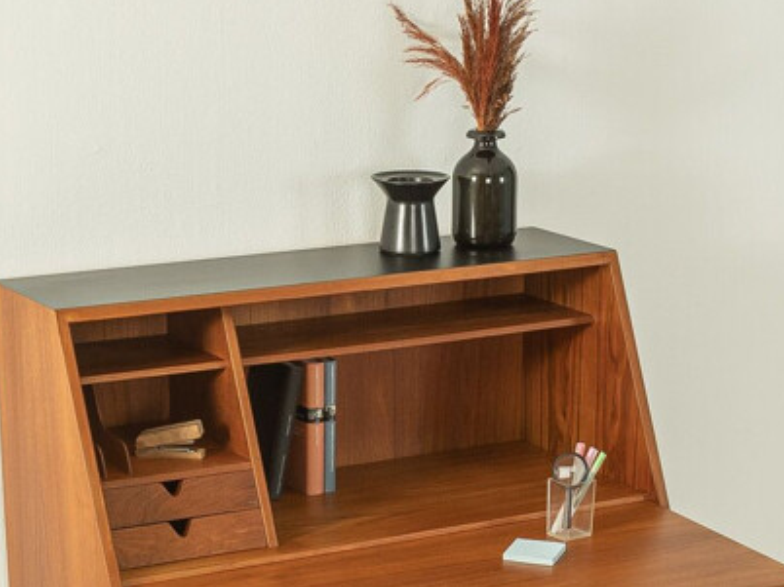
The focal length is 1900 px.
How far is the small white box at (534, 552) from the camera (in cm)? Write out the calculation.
Edge pixels: (503, 552), (564, 554)
Real size ≈ 9.7 cm
Apparent size = √((564 − 503)² + (554 − 552)²) = 61 px
Depth = focal length × real size ÷ apparent size = 1900 × 9.7 ÷ 61 = 302.1 cm
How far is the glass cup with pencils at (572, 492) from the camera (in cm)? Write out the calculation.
Edge pixels: (582, 443), (563, 541)
Real size ≈ 16.7 cm
Apparent size = √((582 − 563)² + (541 − 443)²) = 100 px
Depth = focal length × real size ÷ apparent size = 1900 × 16.7 ÷ 100 = 317.3 cm
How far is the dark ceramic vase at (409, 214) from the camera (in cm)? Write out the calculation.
Edge pixels: (409, 170), (409, 259)
Real size ≈ 15.2 cm
Apparent size = 259 − 170 = 89 px
Depth = focal length × real size ÷ apparent size = 1900 × 15.2 ÷ 89 = 324.5 cm
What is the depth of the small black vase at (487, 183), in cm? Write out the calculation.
Edge pixels: (484, 131), (484, 252)
Real size ≈ 21.0 cm
Apparent size = 252 − 131 = 121 px
Depth = focal length × real size ÷ apparent size = 1900 × 21.0 ÷ 121 = 329.8 cm
